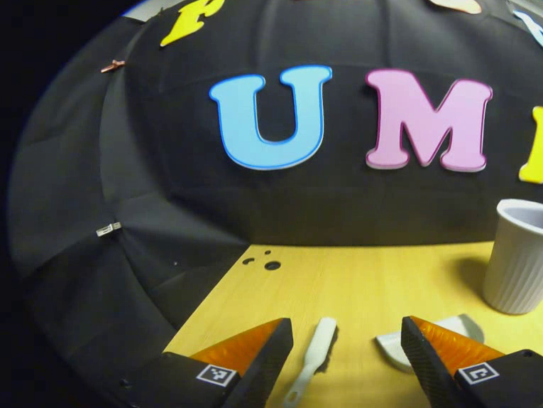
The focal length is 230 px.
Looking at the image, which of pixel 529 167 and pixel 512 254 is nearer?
pixel 512 254

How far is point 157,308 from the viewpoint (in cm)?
54.6

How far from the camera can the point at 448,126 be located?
0.330m

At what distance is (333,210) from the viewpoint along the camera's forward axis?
1.705 ft

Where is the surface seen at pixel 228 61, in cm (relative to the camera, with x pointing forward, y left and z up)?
(41.6, 12.7, 35.8)

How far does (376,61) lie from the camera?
329mm

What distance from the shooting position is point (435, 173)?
39.4cm

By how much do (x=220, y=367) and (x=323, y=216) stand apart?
0.495m

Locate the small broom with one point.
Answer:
(311, 360)

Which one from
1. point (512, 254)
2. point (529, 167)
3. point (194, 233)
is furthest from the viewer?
point (194, 233)

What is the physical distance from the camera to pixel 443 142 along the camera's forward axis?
1.153ft

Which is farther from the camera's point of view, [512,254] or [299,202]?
[299,202]

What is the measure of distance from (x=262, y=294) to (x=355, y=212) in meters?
0.304

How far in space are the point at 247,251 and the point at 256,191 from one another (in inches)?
9.02

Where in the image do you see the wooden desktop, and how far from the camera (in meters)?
(369, 279), 0.443 meters

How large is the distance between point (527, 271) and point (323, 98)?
20.29 inches

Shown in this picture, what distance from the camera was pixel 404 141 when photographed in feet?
1.261

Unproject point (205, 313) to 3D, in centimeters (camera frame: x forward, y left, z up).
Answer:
(41.3, 15.5, -24.8)

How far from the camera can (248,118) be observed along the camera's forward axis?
0.463 m
